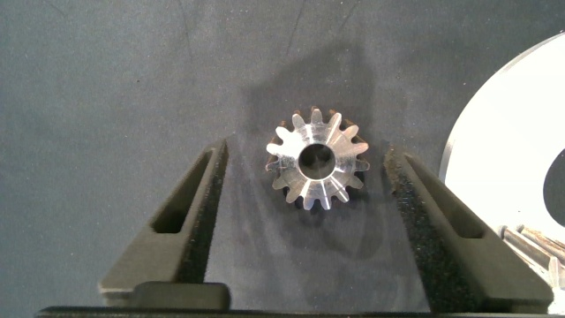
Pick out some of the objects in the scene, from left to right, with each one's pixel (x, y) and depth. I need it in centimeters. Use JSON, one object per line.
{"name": "silver metal gear", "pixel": [319, 160], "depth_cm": 12.8}
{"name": "white round disc", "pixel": [499, 154], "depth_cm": 13.1}

